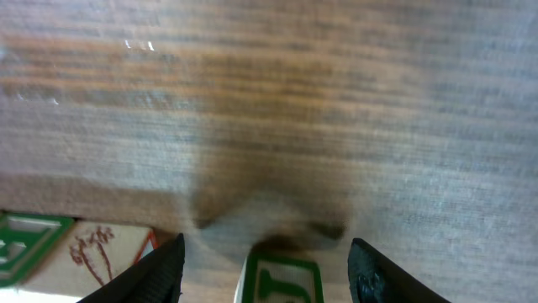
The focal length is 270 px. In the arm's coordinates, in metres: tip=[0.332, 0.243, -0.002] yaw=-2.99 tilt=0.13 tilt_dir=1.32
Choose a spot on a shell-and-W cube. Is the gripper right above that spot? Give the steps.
Shell-and-W cube: pixel (281, 280)
Spot straight below the gripper: (267, 233)
Gap right in the image ≈ 0.005 m
Gap up in the image ≈ -0.012 m
Image right, in the arm's axes = (cos(yaw), sin(yaw)) = (cos(-2.99), sin(-2.99)) = (-0.989, -0.151)
Image up, in the arm's axes = (-sin(yaw), cos(yaw)) = (0.151, -0.989)
Move = gap right × image right + gap up × image up = 0.005 × (-0.989, -0.151) + (-0.012) × (0.151, -0.989) = (-0.007, 0.011) m
Target = tip + move = (0.332, 0.243) + (-0.007, 0.011) = (0.325, 0.254) m
Distance to move = √((-0.007)² + 0.011²) = 0.013 m
Lined up (within 0.02 m)? 0.013 < 0.02, so yes
